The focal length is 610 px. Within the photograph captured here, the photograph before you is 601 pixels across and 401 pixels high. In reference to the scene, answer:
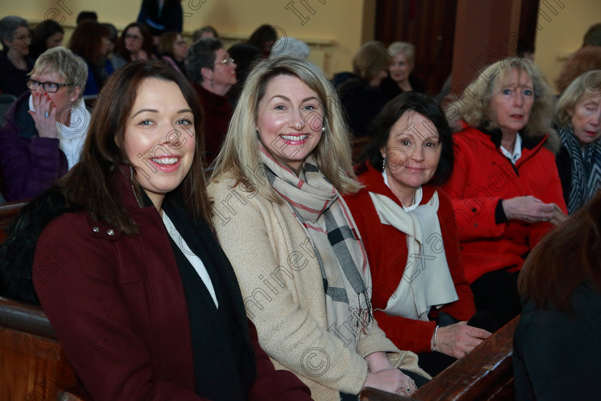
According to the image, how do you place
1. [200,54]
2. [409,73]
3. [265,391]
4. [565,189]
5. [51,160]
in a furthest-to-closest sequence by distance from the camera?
[409,73], [200,54], [565,189], [51,160], [265,391]

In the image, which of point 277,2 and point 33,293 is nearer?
point 33,293

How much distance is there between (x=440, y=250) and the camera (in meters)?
2.28

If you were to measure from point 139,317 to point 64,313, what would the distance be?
16 centimetres

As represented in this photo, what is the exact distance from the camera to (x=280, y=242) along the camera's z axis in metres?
1.76

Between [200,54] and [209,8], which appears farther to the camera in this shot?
[209,8]

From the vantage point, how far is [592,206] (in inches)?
47.9

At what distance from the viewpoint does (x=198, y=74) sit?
396cm

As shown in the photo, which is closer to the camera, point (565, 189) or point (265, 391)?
point (265, 391)

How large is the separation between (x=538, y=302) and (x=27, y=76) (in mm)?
3887

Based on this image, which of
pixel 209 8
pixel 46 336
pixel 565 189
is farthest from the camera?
pixel 209 8

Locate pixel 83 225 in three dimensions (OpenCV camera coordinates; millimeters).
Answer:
(-446, 52, 1255)

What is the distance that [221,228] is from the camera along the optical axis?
1709mm

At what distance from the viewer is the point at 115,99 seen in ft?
4.66

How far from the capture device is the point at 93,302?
1211 mm

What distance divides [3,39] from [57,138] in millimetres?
2206

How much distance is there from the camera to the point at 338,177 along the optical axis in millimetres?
2113

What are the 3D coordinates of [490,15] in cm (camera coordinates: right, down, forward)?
(127, -123, 407)

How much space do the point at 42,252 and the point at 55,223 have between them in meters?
0.06

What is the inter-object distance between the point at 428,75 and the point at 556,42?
1584mm

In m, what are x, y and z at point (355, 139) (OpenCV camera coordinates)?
(0.31, -0.34, 3.38)

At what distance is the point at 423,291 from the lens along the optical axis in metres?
2.22

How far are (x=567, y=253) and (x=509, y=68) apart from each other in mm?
1846
